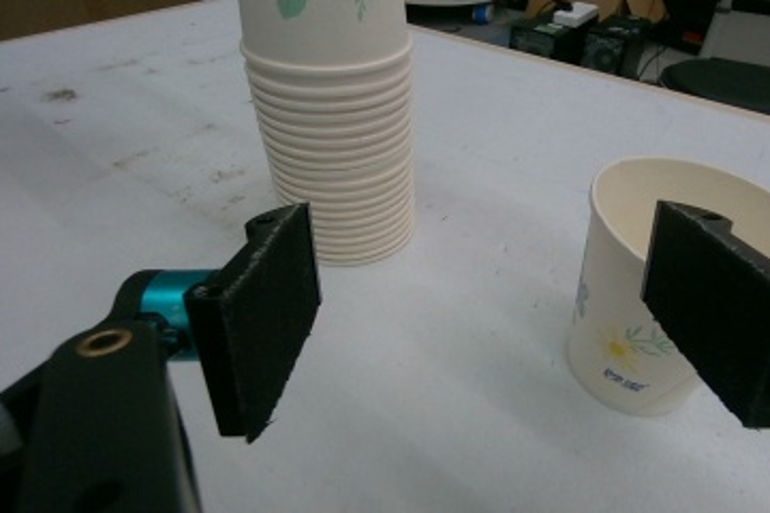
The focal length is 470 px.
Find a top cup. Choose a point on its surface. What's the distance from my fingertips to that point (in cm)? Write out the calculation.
Where the fingertips would meet: at (481, 282), depth ≈ 11.2 cm
Top cup: at (304, 35), depth ≈ 16.9 cm
Ahead = object depth - fingertip depth = 16.9 - 11.2 = 5.7 cm
Right of the fingertips ≈ -6.0 cm
Down from the fingertips ≈ -8.7 cm
Distance = sqrt(ahead^2 + right^2 + down^2) = sqrt(5.7^2 + (-6.0)^2 + (-8.7)^2) = 12.0 cm
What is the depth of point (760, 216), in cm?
16.3
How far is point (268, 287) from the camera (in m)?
0.083
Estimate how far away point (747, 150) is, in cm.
35.0
